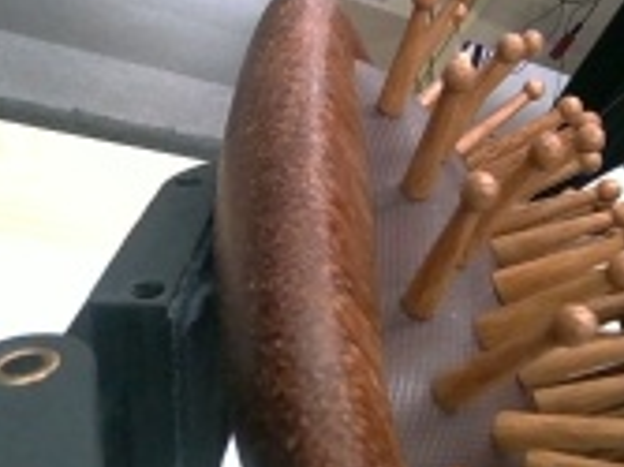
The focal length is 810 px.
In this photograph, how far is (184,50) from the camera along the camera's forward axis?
5.572 feet

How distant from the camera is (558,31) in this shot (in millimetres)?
1641

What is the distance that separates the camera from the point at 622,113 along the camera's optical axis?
1.348 m

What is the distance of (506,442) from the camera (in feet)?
0.294

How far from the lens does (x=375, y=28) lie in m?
1.556

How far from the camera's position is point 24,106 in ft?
4.367

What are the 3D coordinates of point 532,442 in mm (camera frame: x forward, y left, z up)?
(89, -24, -23)

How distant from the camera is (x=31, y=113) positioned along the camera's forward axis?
4.348ft

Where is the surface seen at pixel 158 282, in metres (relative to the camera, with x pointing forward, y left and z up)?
(0.082, 0.015, -0.005)

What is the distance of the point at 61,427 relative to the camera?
64 millimetres

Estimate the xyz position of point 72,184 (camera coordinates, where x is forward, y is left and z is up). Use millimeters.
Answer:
(330, 95, 20)

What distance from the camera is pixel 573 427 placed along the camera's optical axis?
0.289ft
